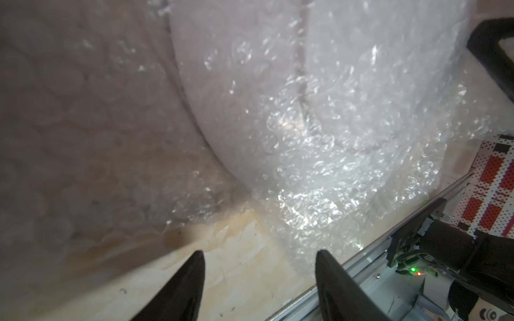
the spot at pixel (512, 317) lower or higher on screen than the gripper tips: Lower.
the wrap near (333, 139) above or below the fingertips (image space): Above.
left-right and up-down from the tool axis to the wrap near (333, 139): 4 cm to the right, 5 cm up.
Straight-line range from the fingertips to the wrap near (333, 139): 8 cm.
